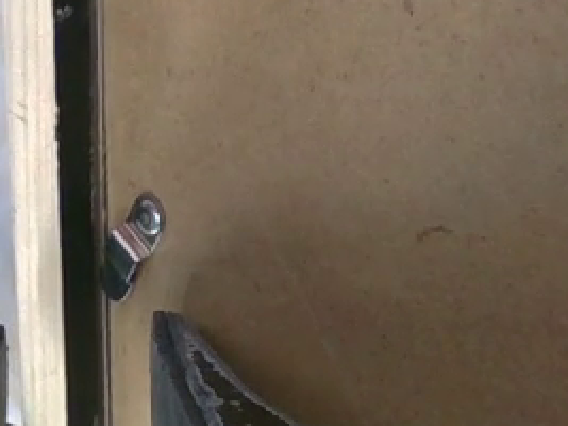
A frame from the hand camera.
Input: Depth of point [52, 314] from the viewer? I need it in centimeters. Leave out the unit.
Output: 16
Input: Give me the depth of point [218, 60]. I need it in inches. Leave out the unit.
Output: 5
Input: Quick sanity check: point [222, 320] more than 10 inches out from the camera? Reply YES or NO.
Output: NO.
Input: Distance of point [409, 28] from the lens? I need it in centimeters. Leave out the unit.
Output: 12
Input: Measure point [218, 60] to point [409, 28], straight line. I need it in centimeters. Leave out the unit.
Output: 3
